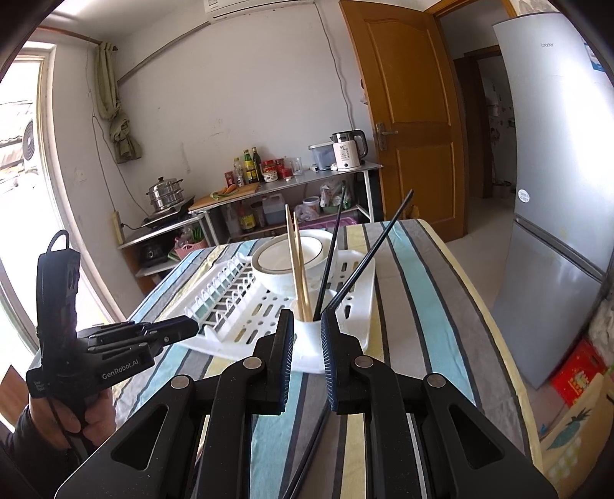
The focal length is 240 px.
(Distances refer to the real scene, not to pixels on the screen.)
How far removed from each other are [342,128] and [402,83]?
593mm

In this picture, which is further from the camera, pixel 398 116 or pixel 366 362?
pixel 398 116

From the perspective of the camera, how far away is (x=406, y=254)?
1.524 ft

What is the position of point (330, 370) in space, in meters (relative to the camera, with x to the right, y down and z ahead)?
(0.009, 0.040, 0.077)

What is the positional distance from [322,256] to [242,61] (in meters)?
1.776

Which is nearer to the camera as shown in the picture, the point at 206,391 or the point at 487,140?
the point at 206,391

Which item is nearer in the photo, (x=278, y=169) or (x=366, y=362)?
(x=366, y=362)

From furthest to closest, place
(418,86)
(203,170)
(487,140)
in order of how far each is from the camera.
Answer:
1. (487,140)
2. (203,170)
3. (418,86)

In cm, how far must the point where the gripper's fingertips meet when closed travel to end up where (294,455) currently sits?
17.6

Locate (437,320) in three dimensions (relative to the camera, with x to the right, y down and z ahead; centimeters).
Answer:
(19.3, 9.1, 29.8)

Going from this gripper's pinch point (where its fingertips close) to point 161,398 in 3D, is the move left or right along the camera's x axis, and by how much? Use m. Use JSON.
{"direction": "left", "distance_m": 0.047}

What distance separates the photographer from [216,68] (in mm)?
1258

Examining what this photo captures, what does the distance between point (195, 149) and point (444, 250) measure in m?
1.775

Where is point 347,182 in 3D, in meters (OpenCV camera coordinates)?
(0.305, -0.544, 1.632)

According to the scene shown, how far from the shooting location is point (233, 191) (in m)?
1.456

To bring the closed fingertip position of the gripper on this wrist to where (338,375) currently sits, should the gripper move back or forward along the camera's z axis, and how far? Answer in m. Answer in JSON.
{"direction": "back", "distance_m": 0.056}

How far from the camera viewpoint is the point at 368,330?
0.294 meters

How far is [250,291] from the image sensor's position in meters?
0.440

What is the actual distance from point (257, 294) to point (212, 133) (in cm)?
157.9

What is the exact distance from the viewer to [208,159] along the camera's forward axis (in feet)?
5.192

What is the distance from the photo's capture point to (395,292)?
1.231 feet

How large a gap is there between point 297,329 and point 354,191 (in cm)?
156.3

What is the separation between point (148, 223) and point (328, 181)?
1.241m

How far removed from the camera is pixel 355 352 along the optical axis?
0.285ft

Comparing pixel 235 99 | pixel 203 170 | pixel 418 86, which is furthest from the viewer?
pixel 203 170

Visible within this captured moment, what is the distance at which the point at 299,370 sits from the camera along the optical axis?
271mm

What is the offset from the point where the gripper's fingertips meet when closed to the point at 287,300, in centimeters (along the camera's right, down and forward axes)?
(-3.3, 3.9, 28.5)
